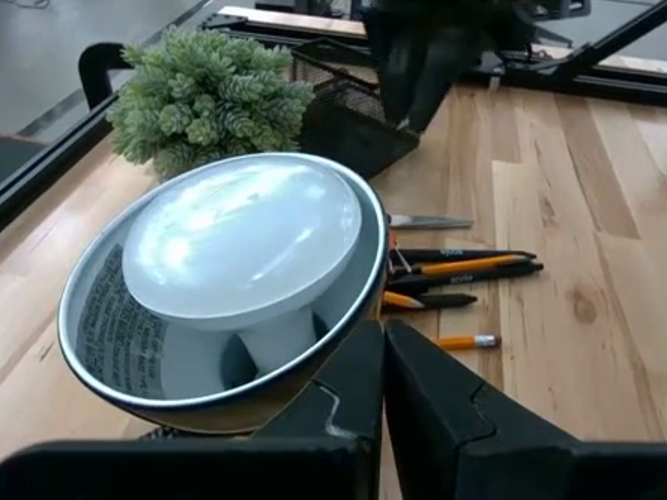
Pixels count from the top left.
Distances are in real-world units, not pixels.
<question>Distance, pixel (603, 422) to pixel (26, 48)?</question>
<answer>Straight-line distance, pixel (603, 422) to pixel (26, 48): 3259 millimetres.</answer>
<question>What's the depth of pixel (603, 422) in this frame?</question>
<answer>The camera is separated from pixel (603, 422) by 298 millimetres.</answer>
<question>please estimate depth for the black desk lamp located at (232, 272)</question>
<answer>Measured from the camera, the black desk lamp located at (232, 272) is 168 millimetres away.</answer>
<question>Figure out the depth difference between pixel (26, 48) and the closer pixel (666, 394)</question>
<answer>Measured from the camera, pixel (26, 48) sits behind pixel (666, 394) by 2383 millimetres.</answer>
